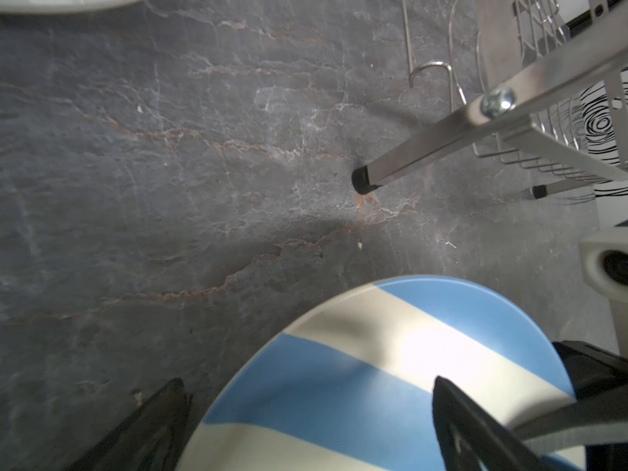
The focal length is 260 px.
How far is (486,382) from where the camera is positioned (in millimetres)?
120

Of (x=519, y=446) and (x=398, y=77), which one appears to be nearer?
(x=519, y=446)

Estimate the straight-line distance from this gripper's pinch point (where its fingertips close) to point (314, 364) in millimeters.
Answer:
8

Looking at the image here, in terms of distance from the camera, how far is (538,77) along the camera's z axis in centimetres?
8.9

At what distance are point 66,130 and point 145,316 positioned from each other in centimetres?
6.7

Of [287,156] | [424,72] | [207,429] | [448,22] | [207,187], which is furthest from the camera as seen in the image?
[448,22]

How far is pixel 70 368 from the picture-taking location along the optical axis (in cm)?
8.4

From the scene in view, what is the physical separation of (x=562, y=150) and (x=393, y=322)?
4.65 inches

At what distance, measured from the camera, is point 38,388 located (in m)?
0.080

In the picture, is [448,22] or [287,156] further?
[448,22]

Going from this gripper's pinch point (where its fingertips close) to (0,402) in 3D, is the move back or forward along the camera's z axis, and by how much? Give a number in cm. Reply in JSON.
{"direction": "back", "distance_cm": 1.8}

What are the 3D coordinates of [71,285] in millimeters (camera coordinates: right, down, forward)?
(-81, 16, 87)

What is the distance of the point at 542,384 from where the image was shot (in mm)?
129

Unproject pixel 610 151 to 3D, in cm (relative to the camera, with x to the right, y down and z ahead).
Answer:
(61.7, -16.4, 55.5)

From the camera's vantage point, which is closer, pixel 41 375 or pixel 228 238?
pixel 41 375

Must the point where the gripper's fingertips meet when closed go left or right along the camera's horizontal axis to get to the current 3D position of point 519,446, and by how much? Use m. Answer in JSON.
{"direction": "right", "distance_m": 0.051}

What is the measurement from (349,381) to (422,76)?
0.231 meters

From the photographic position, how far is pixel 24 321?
80 mm

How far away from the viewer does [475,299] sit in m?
0.114

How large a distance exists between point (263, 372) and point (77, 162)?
0.312 feet

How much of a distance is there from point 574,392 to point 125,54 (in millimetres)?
263

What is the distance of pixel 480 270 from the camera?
0.240m

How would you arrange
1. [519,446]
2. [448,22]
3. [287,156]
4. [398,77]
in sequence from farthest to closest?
1. [448,22]
2. [398,77]
3. [287,156]
4. [519,446]

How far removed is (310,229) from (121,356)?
0.308 feet

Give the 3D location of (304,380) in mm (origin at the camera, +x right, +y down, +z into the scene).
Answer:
(-3, 50, 96)

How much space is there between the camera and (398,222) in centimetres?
18.5

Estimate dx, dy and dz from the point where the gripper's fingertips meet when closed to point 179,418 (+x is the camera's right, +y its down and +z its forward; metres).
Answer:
(-0.043, 0.005, -0.007)
